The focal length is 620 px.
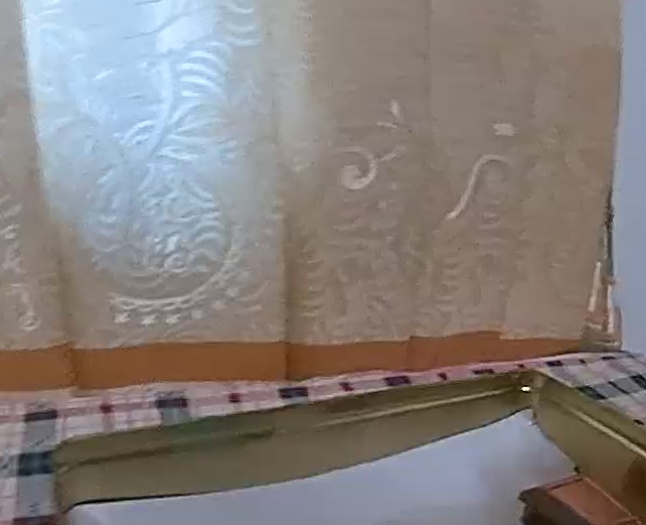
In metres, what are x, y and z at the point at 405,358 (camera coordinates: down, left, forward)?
(0.073, -0.065, 0.478)

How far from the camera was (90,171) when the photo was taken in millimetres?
350

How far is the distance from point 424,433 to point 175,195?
7.99 inches

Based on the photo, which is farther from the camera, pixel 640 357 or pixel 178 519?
pixel 640 357

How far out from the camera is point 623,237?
0.631 m

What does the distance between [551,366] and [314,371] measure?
0.730 feet

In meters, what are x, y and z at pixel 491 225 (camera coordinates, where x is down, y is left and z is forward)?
(-0.032, -0.132, 0.467)

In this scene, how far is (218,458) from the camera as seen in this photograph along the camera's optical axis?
0.274 meters

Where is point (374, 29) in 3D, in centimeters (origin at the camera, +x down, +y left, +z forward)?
(-15.7, -4.1, 39.8)

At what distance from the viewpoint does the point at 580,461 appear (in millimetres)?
333

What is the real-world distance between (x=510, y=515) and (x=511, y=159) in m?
0.269

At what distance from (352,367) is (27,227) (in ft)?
0.836

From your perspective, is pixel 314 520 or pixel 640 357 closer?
pixel 314 520

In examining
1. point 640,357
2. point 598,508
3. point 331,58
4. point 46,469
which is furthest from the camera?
point 640,357

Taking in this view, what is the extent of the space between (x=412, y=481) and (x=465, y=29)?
0.994ft

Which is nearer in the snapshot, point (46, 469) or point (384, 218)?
point (46, 469)

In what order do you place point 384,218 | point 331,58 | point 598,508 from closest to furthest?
point 598,508
point 331,58
point 384,218

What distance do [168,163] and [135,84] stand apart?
0.053 meters

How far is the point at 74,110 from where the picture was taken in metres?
0.337

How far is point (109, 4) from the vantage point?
1.068 ft

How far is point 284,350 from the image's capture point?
1.427ft

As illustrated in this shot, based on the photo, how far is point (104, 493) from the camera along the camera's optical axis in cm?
24.4

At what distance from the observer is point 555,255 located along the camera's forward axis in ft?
1.679
